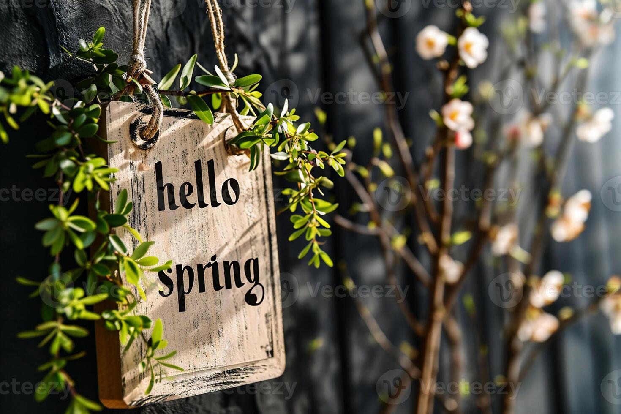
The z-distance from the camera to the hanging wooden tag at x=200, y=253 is 45.9cm.
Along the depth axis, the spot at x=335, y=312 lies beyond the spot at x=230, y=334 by 21.9cm.
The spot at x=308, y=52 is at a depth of 67.7cm.
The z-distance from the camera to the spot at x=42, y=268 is 46.8cm.
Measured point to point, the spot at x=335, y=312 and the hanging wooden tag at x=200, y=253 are 25.7cm apart.
